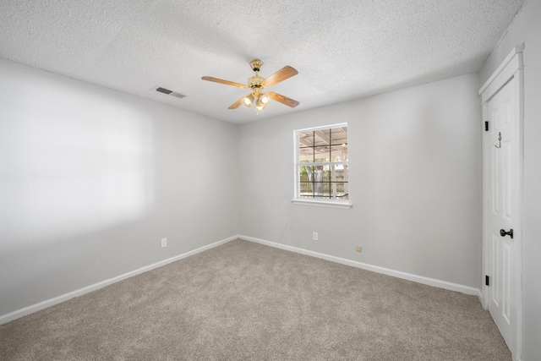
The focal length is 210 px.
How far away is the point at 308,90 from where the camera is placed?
281 cm

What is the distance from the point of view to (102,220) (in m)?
2.64

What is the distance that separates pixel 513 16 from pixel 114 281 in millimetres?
4674

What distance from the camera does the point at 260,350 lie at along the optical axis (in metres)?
1.62

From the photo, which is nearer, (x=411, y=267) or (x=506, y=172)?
(x=506, y=172)

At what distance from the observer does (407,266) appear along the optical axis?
2732 mm

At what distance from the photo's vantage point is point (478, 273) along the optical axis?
7.59 ft

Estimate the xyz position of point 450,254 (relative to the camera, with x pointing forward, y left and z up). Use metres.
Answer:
(2.47, -2.12, -0.87)

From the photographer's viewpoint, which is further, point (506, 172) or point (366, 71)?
point (366, 71)

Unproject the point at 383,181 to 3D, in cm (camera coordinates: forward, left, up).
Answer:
(292, -158, -1)

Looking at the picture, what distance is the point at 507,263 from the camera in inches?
66.2

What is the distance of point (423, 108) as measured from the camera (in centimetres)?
260

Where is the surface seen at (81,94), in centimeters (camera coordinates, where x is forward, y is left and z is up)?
(248, 225, 102)

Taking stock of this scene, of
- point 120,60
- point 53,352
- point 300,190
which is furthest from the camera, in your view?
point 300,190

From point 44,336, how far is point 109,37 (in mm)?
2600

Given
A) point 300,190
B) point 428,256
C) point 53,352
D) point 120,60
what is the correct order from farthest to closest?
point 300,190 > point 428,256 > point 120,60 > point 53,352

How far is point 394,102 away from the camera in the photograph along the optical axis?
280cm

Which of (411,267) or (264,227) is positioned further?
(264,227)

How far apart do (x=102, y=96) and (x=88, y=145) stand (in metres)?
0.66

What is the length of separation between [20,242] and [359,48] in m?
3.77

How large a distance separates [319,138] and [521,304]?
2.95 m

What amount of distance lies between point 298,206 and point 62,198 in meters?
3.18

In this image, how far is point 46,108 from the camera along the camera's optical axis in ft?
7.39
